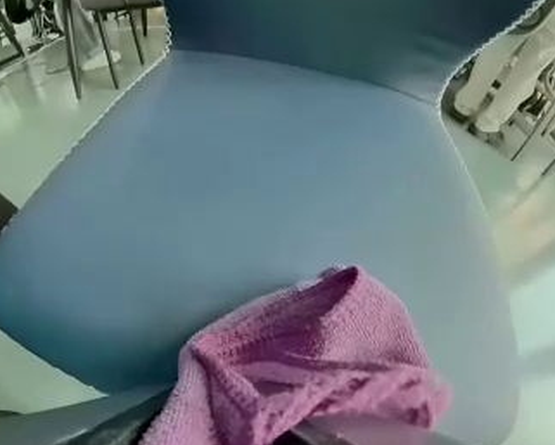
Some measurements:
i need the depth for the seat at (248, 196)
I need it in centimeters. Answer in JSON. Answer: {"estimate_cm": 17.7}
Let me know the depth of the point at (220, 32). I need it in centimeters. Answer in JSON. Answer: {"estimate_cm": 29.4}
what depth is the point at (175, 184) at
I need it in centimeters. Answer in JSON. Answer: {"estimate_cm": 17.2}
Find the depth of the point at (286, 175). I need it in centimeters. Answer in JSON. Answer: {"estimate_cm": 19.6}
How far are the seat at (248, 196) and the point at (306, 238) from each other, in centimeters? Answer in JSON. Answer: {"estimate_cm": 4.8}
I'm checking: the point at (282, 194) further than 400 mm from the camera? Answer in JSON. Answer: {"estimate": false}
